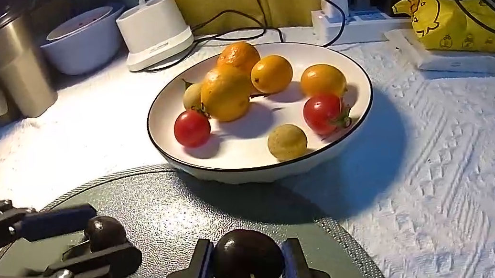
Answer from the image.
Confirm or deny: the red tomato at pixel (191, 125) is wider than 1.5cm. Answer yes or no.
yes

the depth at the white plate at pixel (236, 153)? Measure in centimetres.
21.0

